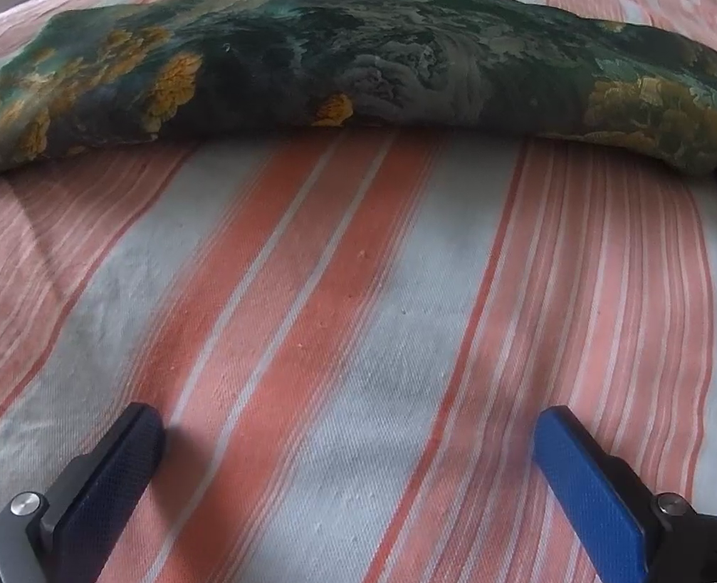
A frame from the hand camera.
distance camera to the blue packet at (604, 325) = can't see any blue packet
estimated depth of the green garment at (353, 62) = 5.0 inches
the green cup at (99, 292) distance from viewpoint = green cup not visible
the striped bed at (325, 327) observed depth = 4.6 inches
